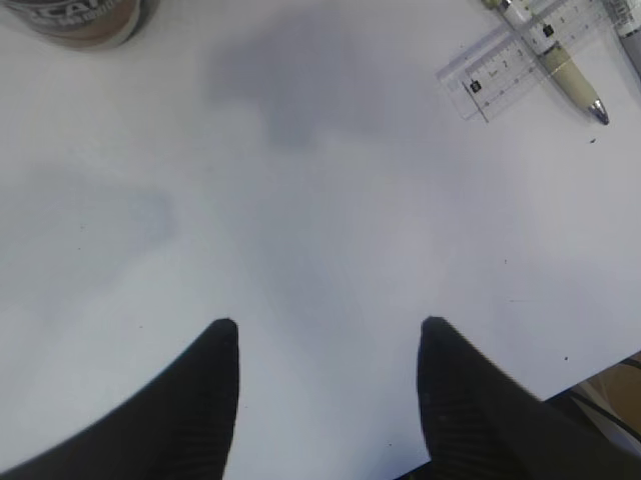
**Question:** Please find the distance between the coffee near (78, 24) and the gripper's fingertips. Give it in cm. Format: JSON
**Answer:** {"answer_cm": 15.9}

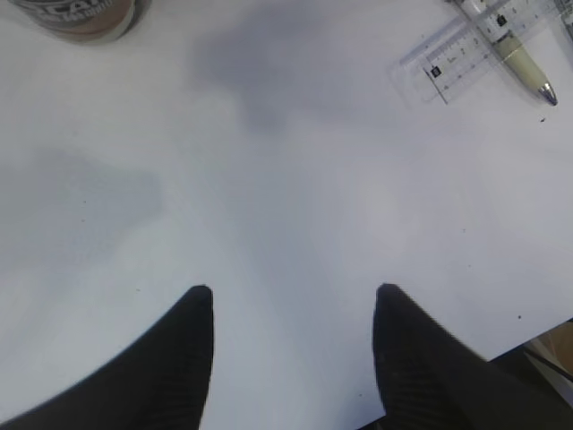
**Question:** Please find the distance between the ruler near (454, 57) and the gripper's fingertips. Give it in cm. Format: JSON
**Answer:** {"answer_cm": 20.8}

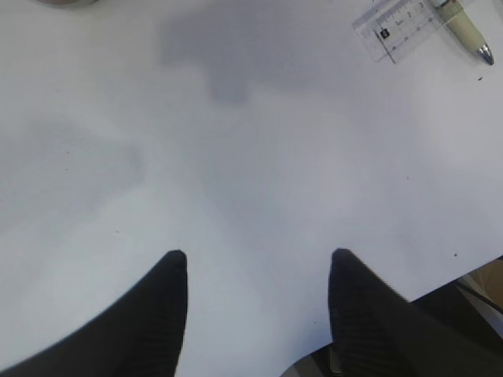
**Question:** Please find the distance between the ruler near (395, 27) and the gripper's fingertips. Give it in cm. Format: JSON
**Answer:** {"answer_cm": 20.6}

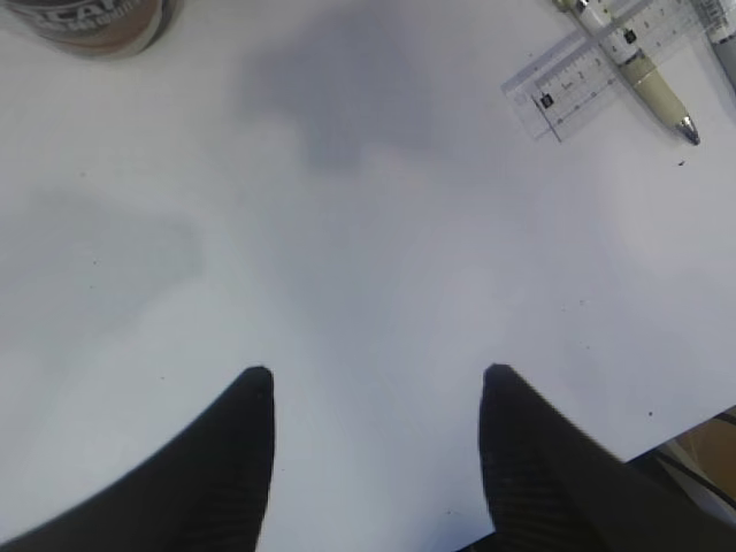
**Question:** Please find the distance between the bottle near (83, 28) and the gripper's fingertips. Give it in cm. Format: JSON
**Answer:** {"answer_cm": 15.8}

